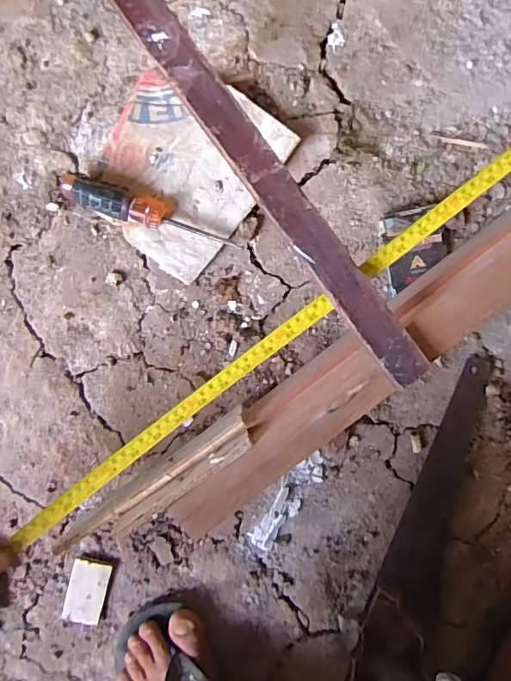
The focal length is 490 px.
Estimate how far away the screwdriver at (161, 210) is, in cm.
52.2
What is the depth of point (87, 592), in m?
0.560
